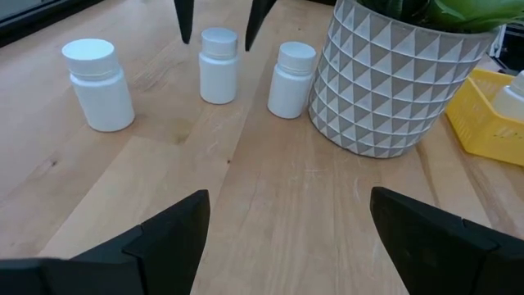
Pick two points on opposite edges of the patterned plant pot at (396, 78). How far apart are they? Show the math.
True size ≈ 11.7 cm
Edge pixels: (317, 68), (450, 97)
Size in pixels = √((450 − 317)² + (97 − 68)²) = 136 px
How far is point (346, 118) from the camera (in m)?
0.247
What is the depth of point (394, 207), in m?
0.089
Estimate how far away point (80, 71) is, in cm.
19.7
